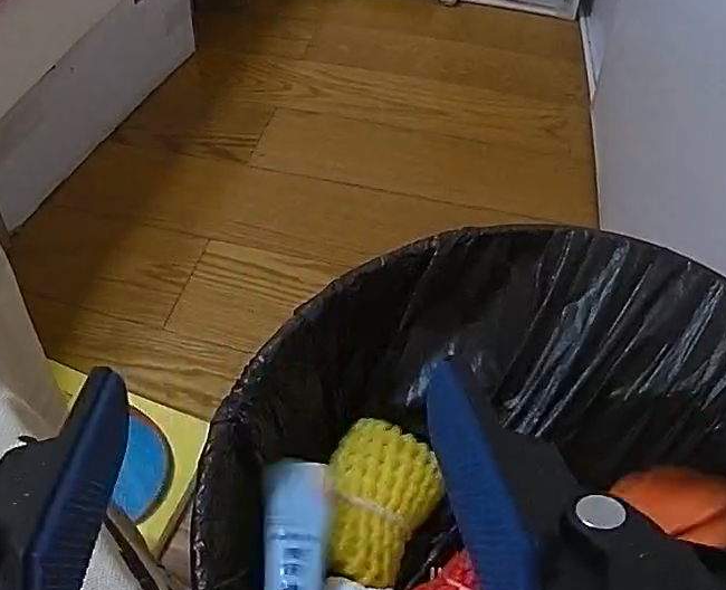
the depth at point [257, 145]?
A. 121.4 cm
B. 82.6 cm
A

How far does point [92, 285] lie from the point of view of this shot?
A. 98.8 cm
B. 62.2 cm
A

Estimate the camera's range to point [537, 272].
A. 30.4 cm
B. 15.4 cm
A

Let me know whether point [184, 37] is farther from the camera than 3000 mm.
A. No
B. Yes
A

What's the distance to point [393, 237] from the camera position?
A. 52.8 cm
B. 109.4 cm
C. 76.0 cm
B

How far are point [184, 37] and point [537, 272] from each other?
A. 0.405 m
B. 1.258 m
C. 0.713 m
B

